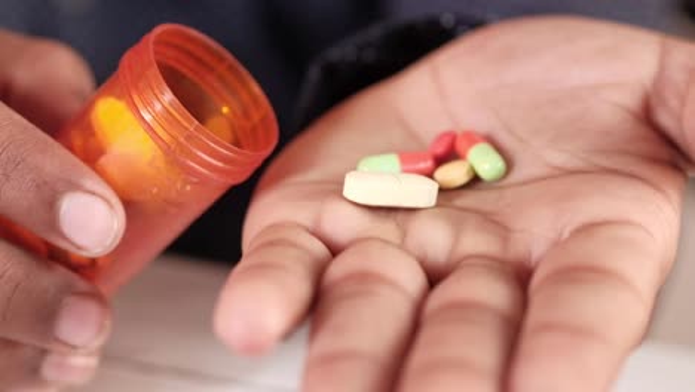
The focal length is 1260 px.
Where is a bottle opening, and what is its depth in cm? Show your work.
Location: (199, 103)
Opposite edges: (140, 42), (260, 164)
Size in the image = sqrt((260 - 140)^2 + (164 - 42)^2) = 171 px
True size: about 3.4 cm
Distance from the camera = focal length * true size / size in the image = 1260 * 3.4 / 171 = 25.1 cm
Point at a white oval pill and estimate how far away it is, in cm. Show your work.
Location: (389, 189)
Opposite edges: (343, 186), (437, 193)
Size in the image = sqrt((437 - 343)^2 + (193 - 186)^2) = 94 px
True size: about 1.7 cm
Distance from the camera = focal length * true size / size in the image = 1260 * 1.7 / 94 = 22.8 cm
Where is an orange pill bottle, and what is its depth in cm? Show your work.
Location: (167, 140)
Opposite edges: (95, 279), (217, 45)
Size in the image = sqrt((217 - 95)^2 + (279 - 45)^2) = 264 px
True size: about 5.1 cm
Distance from the camera = focal length * true size / size in the image = 1260 * 5.1 / 264 = 24.3 cm
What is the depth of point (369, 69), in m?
0.310
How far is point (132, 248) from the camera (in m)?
0.253
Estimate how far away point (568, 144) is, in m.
0.247
